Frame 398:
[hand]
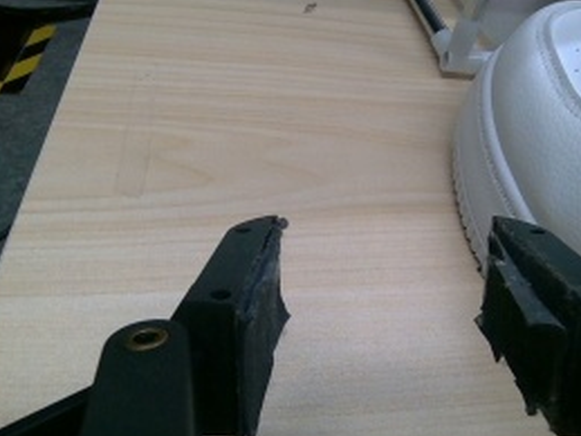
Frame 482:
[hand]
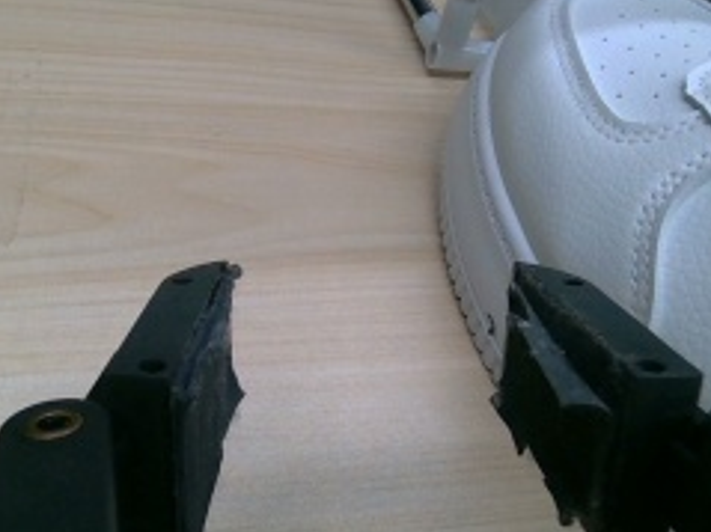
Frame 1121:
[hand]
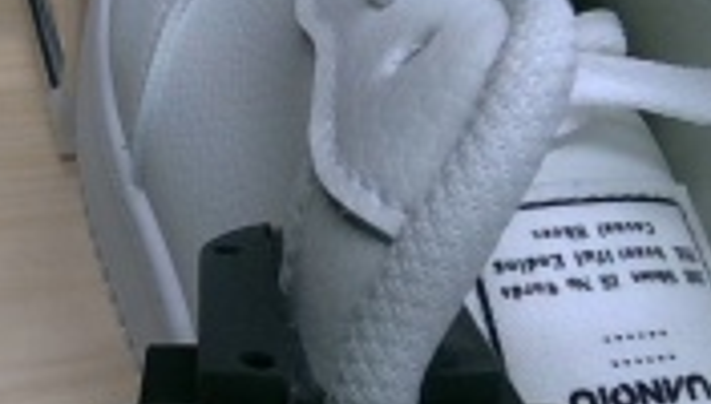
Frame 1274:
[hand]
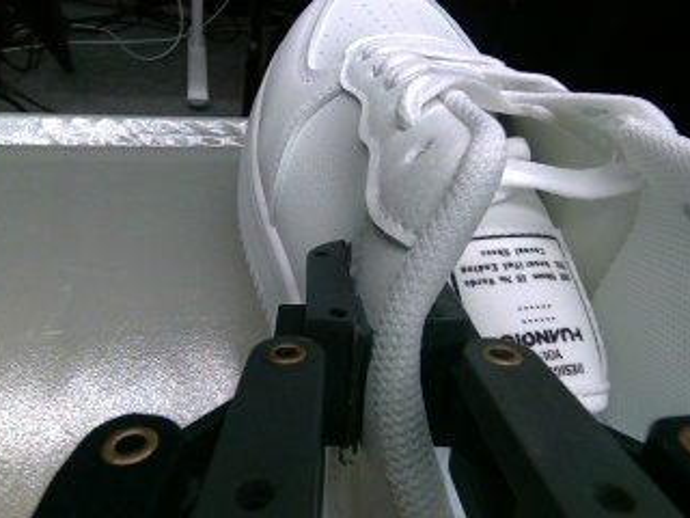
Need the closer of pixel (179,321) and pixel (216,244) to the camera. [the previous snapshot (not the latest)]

pixel (216,244)

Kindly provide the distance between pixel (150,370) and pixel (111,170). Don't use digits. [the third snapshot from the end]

twelve centimetres

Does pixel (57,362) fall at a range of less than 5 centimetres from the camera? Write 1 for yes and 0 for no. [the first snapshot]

0

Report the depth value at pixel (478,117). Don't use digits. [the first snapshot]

seventeen centimetres

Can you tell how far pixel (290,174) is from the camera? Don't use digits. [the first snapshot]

nineteen centimetres

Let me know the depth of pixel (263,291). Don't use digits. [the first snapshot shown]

eight centimetres

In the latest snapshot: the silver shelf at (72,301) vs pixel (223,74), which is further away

pixel (223,74)

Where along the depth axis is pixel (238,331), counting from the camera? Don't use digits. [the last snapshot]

eighteen centimetres

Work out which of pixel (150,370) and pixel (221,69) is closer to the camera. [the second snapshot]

pixel (150,370)

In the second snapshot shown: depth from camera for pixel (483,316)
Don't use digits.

sixteen centimetres

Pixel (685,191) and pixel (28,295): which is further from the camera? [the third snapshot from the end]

pixel (28,295)

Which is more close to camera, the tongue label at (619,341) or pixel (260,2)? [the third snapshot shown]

the tongue label at (619,341)

